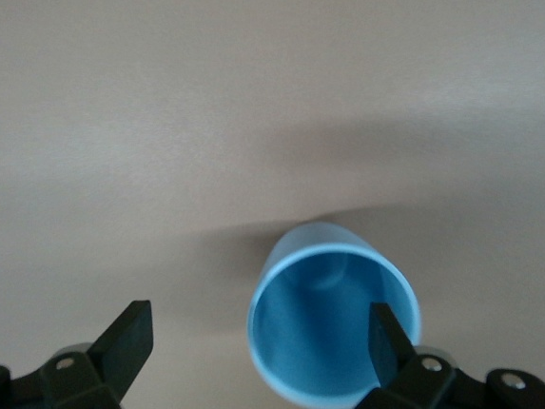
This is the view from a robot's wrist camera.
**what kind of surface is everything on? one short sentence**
it's a plain, smooth, light greyish surface.

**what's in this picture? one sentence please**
a blue cup with its open end facing the camera, with two black gripper fingers near the bottom of the view.

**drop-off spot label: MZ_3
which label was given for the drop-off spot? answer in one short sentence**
the drop-off spot label is MZ_3.

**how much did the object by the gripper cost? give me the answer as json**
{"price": null, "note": "can't tell the price from a photo"}

**Identify whether the blue cup at <329, 324> is left or right of the gripper in the image. Tell me briefly.**
Confirmed: right.

